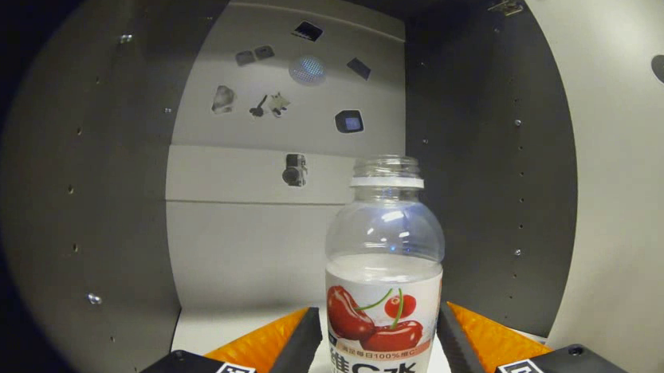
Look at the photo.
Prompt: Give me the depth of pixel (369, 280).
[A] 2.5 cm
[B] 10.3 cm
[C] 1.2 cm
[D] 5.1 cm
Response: [B]

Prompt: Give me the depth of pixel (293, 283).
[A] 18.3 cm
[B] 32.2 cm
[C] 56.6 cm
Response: [B]

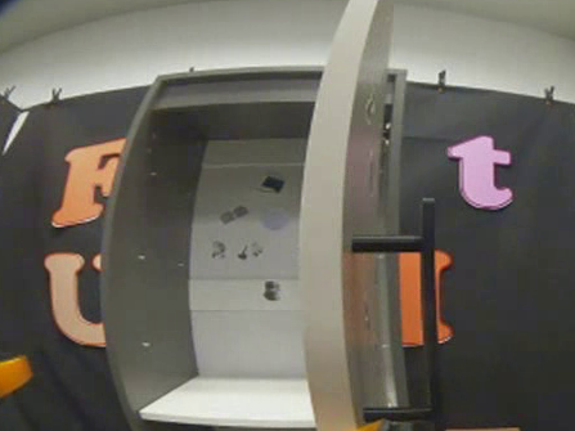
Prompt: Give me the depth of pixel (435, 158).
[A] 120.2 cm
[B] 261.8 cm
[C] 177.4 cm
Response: [A]

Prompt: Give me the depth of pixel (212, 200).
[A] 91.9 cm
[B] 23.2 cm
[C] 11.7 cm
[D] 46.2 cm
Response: [A]

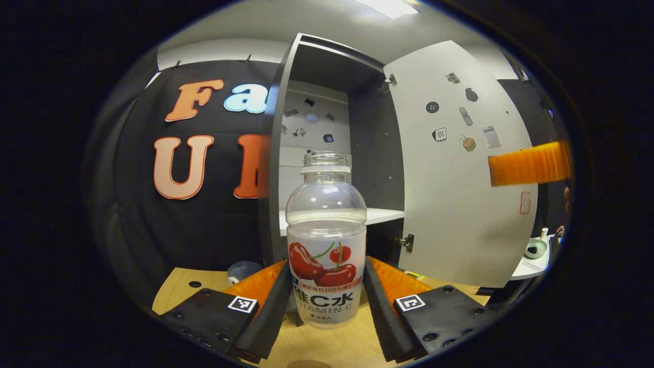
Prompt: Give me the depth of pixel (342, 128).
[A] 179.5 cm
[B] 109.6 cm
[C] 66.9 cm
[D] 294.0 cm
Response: [C]

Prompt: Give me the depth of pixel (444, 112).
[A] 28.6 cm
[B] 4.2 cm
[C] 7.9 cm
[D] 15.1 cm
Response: [A]

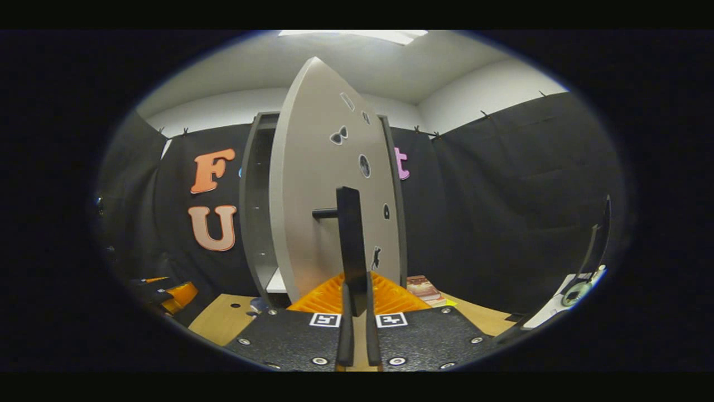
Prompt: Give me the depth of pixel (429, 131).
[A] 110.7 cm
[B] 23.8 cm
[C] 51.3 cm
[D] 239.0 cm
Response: [D]

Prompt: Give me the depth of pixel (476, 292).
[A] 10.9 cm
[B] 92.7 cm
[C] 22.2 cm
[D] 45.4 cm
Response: [B]

